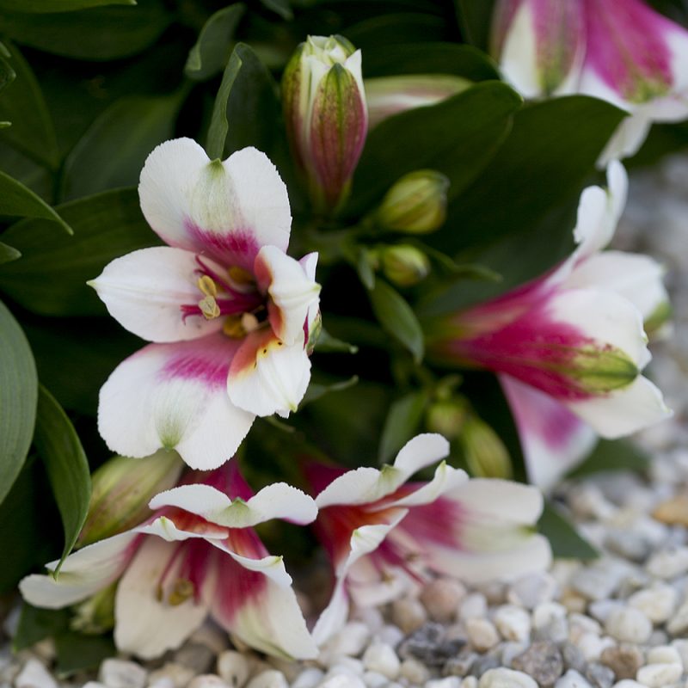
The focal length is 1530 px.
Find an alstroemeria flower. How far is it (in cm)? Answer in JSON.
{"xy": [206, 309], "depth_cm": 29.3}
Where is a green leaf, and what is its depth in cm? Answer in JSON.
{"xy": [63, 467], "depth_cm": 30.2}
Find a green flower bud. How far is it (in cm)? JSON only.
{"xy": [126, 493], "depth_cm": 30.4}
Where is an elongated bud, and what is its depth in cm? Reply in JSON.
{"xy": [325, 115], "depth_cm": 30.1}
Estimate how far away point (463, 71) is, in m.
0.344
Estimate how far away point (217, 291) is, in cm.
29.9
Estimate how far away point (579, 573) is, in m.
0.351
